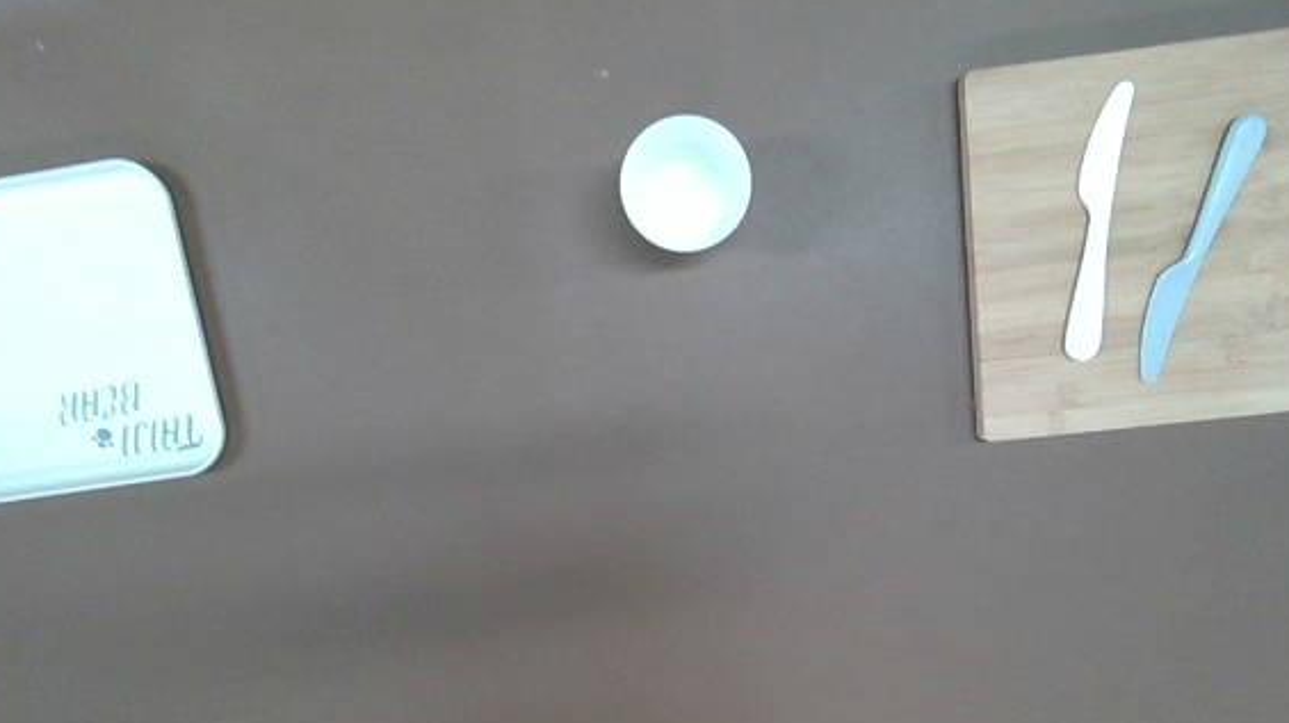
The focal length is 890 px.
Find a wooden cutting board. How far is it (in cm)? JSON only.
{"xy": [1274, 336], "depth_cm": 57.5}
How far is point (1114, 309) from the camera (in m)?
0.58
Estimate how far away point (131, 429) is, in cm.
63.7
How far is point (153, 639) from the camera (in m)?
0.67
